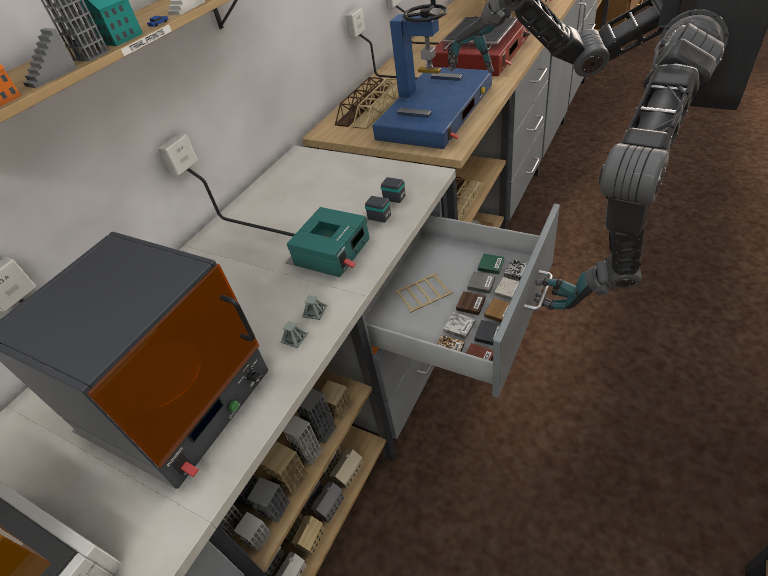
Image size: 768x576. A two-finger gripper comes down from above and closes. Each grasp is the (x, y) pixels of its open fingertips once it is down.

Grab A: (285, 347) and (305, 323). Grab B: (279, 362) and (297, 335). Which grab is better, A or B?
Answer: A

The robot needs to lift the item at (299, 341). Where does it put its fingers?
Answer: [[283, 346], [301, 323]]

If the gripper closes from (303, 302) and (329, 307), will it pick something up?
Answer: Yes

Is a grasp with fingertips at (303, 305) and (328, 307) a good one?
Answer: Yes

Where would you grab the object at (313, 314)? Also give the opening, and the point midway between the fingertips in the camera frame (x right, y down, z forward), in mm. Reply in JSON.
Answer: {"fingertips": [[298, 317], [325, 298]], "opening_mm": 82, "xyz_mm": [-177, 48, 1248]}

